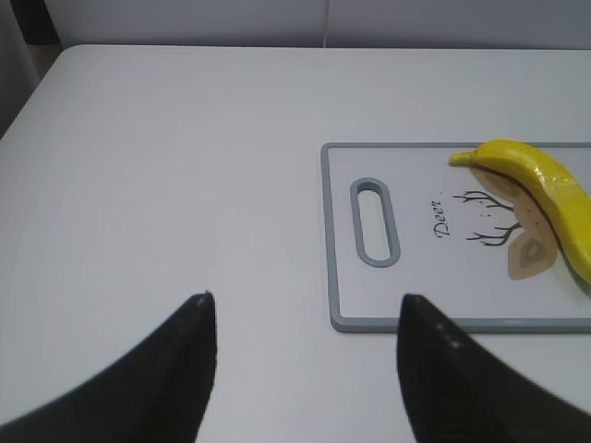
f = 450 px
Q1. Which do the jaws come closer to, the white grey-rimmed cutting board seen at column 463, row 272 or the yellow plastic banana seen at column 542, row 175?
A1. The white grey-rimmed cutting board, it's closer.

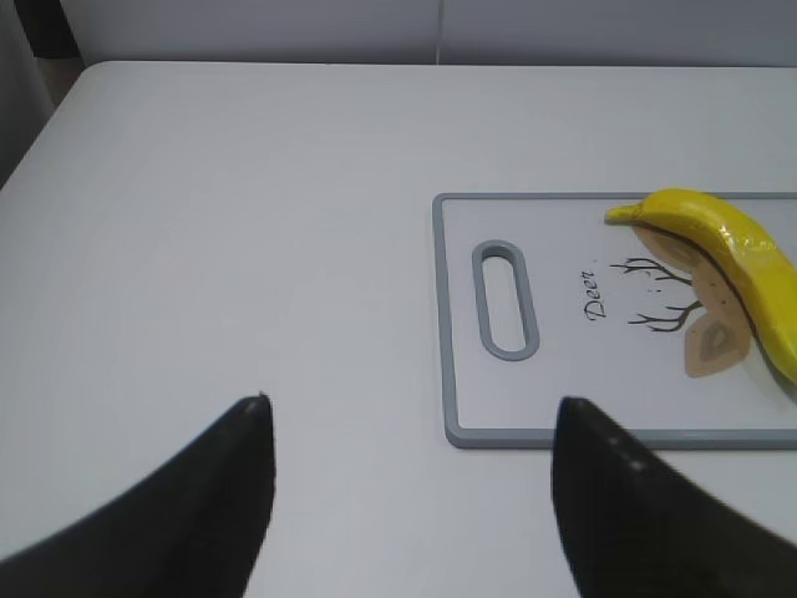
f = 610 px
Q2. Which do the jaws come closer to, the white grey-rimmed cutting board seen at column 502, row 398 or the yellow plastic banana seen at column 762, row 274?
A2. The white grey-rimmed cutting board, it's closer.

